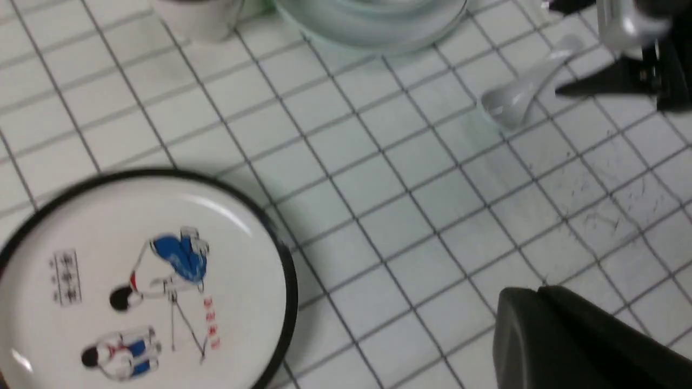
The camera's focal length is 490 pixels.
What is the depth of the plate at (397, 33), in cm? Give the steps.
Real span ≈ 13.1 cm
Opposite edges: (299, 27), (454, 27)
Span in pixels = 454 - 299 = 155 px
Distance = focal length · real span / span in pixels = 490 · 13.1 / 155 = 41.4 cm
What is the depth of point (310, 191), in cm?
36.4
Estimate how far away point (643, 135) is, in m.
0.419
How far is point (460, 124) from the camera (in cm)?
40.0
